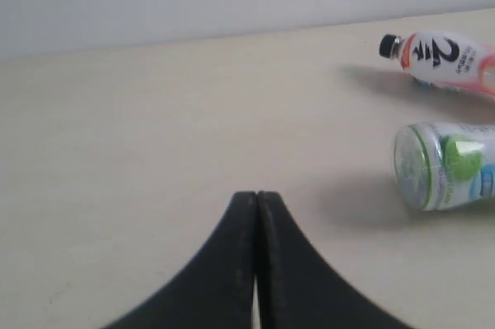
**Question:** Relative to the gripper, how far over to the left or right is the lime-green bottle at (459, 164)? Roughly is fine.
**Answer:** 15cm right

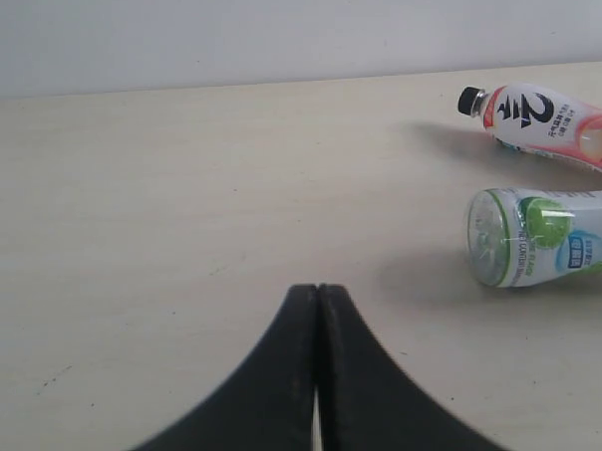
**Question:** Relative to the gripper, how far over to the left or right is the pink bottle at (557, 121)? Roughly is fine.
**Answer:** 22cm right

